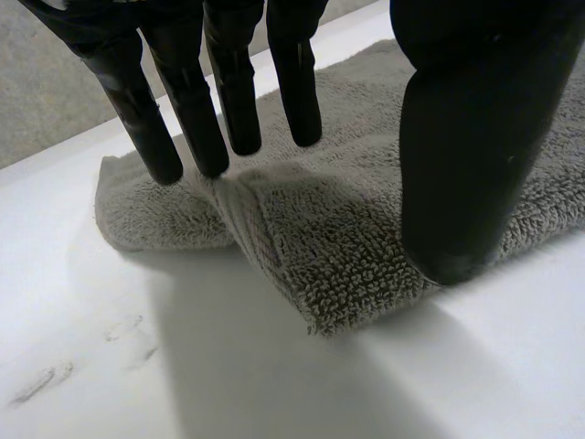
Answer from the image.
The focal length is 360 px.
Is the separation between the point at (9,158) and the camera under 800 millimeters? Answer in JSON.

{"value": true}

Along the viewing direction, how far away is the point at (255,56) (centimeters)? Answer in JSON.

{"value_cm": 69.2}

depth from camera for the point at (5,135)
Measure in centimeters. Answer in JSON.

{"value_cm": 56.7}

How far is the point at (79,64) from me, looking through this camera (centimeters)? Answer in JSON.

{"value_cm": 57.8}

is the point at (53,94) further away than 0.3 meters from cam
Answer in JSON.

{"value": true}

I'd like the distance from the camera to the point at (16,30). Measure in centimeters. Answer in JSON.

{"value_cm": 52.6}

